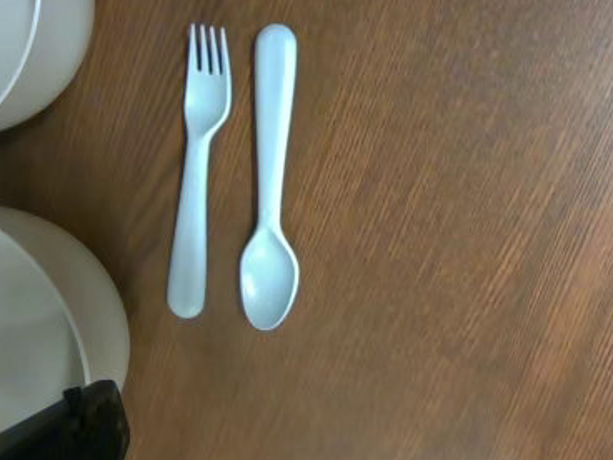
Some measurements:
To grab the fork near 207,105, do I steer left or right?
Answer:
left
The fork near 207,105 — how far ahead of the fingertips along the approach axis (inches)? Digits only.
Answer:
8.5
